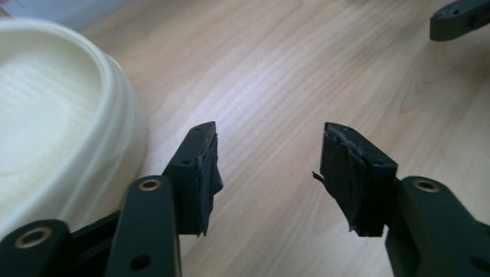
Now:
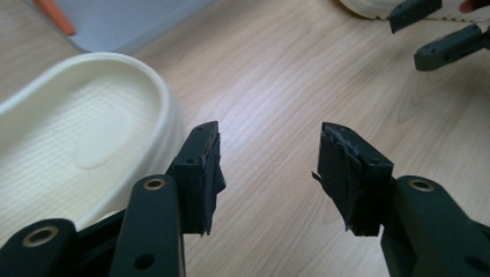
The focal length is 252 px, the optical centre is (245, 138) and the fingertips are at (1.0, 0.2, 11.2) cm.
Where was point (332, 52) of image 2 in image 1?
[327, 30]
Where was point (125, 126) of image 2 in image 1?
[62, 118]
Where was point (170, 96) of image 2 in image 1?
[112, 79]
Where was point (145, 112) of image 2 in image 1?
[86, 99]
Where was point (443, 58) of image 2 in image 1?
[466, 23]
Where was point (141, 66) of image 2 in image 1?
[78, 40]
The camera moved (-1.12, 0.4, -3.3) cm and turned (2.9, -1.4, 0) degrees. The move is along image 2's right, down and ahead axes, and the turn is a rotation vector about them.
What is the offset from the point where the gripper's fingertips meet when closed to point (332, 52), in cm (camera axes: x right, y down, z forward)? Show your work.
Match in image 1: (327, 30)
Lens distortion: small
With the camera's turn undone = (327, 30) rotated by (-2.9, 1.4, 0) degrees = (332, 44)
Parallax in y = 44 − 52 = -8 px, too small to triangulate
Estimated depth ≈ 25.7 cm
Right of the camera ≈ 9.0 cm
Down from the camera ≈ -8.9 cm
Offset = (right, down, depth) − fingertips = (9.0, -8.9, 25.7) − (1.0, 0.2, 11.2) = (8.0, -9.1, 14.5) cm
If I closed now, would that point be between the fingertips? no
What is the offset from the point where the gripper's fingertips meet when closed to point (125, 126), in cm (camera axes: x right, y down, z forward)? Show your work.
Match in image 1: (62, 118)
Lens distortion: small
With the camera's turn undone = (62, 118) rotated by (-2.9, 1.4, 0) degrees = (72, 131)
Parallax in x = 72 − 125 = -53 px
Pixels from centre = 72 − 245 = -173 px
Depth = (focal length × move right − pixels from centre × move ahead) / parallax = (252 × (-1.12) − (-173) × (-3.3)) / (-53) = (-282.24 − 570.9) / (-53) = -853.14 / (-53) = 16.1 cm
Right of the camera = (x − centre x) × depth / focal length = (125 − 245) × 16.1 / 252 = -7.7 cm
Down from the camera = (y − centre y) × depth / focal length = (126 − 138) × 16.1 / 252 = -0.8 cm
Offset = (right, down, depth) − fingertips = (-7.7, -0.8, 16.1) − (1.0, 0.2, 11.2) = (-8.7, -1.0, 4.9) cm
If I closed now, would that point be between the fingertips? no
